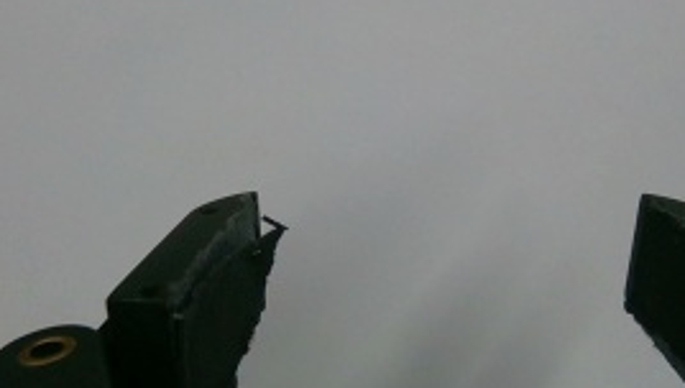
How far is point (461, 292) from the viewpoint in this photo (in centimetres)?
19.8

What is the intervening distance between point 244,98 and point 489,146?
0.111m

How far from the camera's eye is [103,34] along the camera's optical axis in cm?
28.2

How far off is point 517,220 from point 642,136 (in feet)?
0.248

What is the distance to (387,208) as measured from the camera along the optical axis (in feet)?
0.721

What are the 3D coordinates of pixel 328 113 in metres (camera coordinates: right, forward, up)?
(-0.006, 0.248, 0.036)

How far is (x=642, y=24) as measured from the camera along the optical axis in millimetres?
273

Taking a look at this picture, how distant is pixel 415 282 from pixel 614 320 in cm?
7.2

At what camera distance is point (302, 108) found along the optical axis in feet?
0.822

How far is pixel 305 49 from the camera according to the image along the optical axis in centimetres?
27.1

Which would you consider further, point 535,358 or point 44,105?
point 44,105

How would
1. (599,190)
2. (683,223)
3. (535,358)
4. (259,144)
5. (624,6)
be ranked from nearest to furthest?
(683,223) < (535,358) < (599,190) < (259,144) < (624,6)

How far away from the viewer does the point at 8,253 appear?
21.7cm

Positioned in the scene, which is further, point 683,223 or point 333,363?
point 333,363

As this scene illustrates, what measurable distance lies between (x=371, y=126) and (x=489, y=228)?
0.226 ft

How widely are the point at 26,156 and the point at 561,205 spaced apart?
220 millimetres

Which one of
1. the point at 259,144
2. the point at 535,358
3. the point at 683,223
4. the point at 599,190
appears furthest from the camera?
the point at 259,144

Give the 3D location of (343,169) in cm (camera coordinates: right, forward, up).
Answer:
(0.1, 23.1, 1.0)

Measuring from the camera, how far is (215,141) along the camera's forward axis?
0.242 metres

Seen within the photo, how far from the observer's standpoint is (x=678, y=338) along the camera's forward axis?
0.271 feet

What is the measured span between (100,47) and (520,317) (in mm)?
228

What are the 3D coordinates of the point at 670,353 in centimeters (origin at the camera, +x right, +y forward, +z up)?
(5.3, 8.5, -2.6)

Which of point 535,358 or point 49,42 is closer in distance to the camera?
point 535,358
